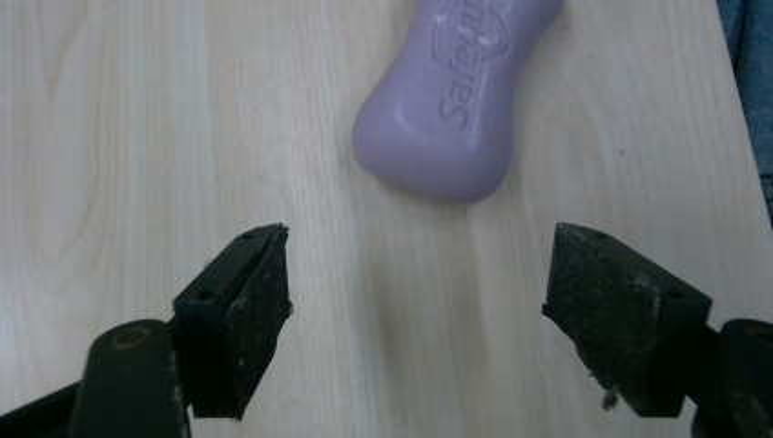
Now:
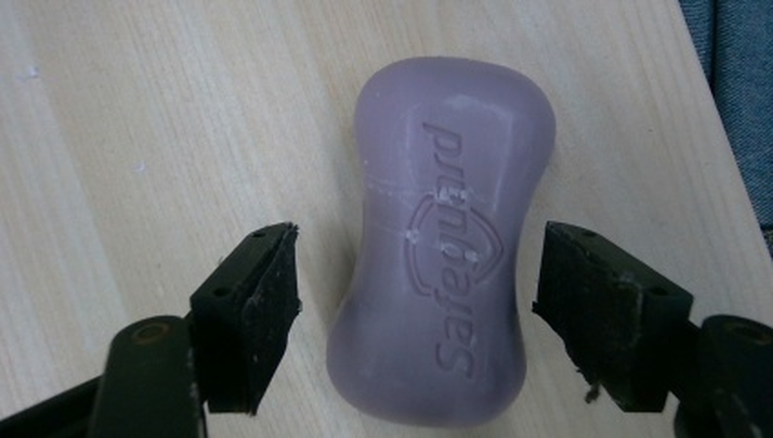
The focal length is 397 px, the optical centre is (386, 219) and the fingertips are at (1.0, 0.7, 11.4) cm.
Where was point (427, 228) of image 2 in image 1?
[453, 15]
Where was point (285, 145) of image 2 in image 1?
out of view
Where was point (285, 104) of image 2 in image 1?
out of view
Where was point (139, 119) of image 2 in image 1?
out of view
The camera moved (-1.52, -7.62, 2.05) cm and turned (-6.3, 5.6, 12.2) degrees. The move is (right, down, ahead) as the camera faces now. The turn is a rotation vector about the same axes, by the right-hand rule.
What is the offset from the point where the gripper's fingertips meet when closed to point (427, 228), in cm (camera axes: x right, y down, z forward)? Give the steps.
In image 1: (453, 15)
Lens distortion: small
Without the rotation = (453, 15) rotated by (6.3, -5.6, -12.2) degrees = (365, -48)
Shift in y = -48 - 228 = -276 px
Pixels from centre = -48 - 219 = -267 px
Depth = (focal length * move down - pixels from centre * move ahead) / shift = (397 * (-7.62) - (-267) * 2.05) / (-276) = (-3025.14 - (-547.35)) / (-276) = -2477.79 / (-276) = 9.0 cm
Right of the camera = (x - centre x) * depth / focal length = (427 - 386) * 9.0 / 397 = 0.9 cm
Down from the camera = (y - centre y) * depth / focal length = (228 - 219) * 9.0 / 397 = 0.2 cm
From the fingertips = (right, down, depth) - fingertips = (0.9, 0.2, 9.0) - (1.0, 0.7, 11.4) = (-0.1, -0.5, -2.4) cm
Is that point where the fingertips would close? maybe
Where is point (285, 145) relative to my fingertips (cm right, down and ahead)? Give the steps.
In image 1: out of view, so can't triangulate
Depth ≈ 12.5 cm
Right of the camera = (x - centre x) * depth / focal length = (285 - 386) * 12.5 / 397 = -3.2 cm
Down from the camera = (y - centre y) * depth / focal length = (145 - 219) * 12.5 / 397 = -2.3 cm
From the fingertips = (right, down, depth) - fingertips = (-3.2, -2.3, 12.5) - (1.0, 0.7, 11.4) = (-4.2, -3.0, 1.1) cm
Is that point where the fingertips would close? no
